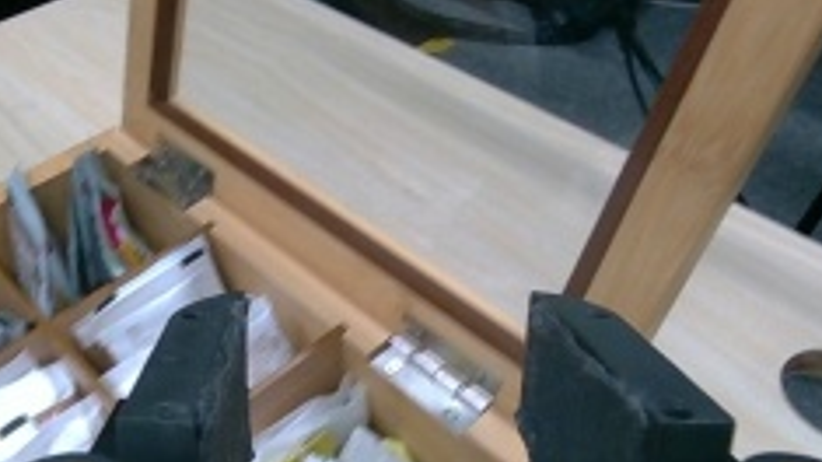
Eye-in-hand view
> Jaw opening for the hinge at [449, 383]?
2.0 cm
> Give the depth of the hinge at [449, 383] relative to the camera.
23.4 cm
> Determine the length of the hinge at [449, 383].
3.8 cm
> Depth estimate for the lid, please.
23.8 cm
